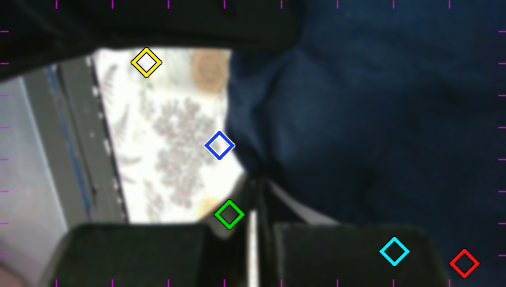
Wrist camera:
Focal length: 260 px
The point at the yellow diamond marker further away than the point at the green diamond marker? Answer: Yes.
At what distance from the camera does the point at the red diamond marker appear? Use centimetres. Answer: 11.4 cm.
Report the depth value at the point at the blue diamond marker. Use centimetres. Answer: 16.4 cm.
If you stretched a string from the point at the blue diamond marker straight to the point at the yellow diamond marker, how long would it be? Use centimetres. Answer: 7.7 cm.
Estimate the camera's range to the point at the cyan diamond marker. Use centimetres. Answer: 3.1 cm.
